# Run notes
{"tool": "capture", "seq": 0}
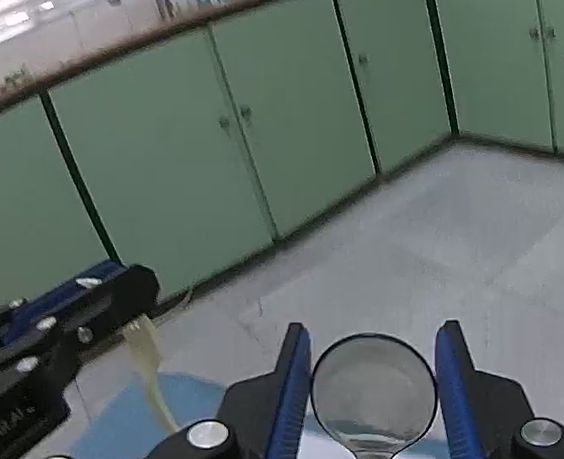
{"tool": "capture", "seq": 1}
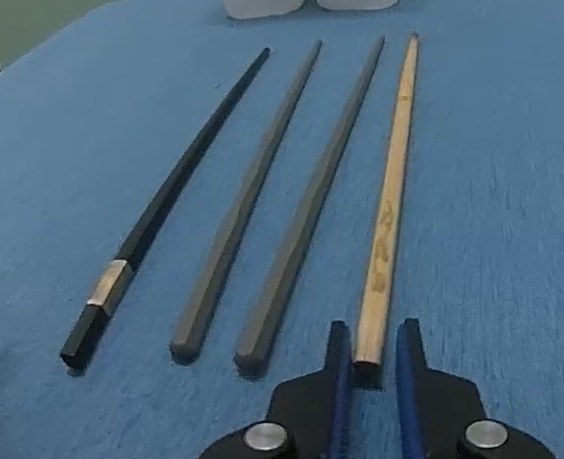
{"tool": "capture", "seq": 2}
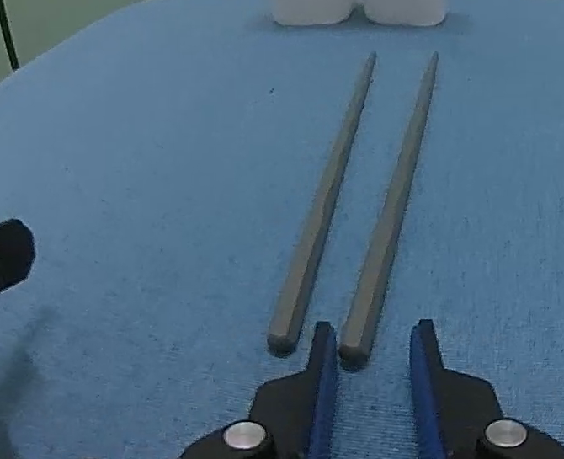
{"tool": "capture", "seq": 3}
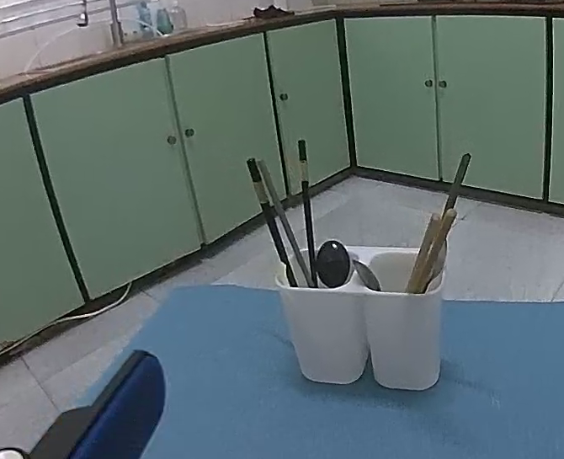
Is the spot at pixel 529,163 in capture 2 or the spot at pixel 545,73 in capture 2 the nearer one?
The closer one is the spot at pixel 529,163 in capture 2.
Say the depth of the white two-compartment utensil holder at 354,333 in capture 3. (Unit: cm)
48 centimeters or so.
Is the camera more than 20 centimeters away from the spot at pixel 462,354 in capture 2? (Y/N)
N
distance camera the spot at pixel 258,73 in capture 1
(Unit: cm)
30 centimeters from the camera.
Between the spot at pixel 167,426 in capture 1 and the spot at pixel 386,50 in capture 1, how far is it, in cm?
That's roughly 25 centimeters.
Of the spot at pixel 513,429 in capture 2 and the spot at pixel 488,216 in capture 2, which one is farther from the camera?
It's the spot at pixel 488,216 in capture 2.
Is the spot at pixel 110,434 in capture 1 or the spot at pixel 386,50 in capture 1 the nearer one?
The spot at pixel 110,434 in capture 1 is in front.
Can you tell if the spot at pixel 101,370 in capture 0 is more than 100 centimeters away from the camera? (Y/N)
Y
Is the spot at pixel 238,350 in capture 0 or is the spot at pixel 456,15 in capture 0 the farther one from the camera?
The more distant is the spot at pixel 456,15 in capture 0.
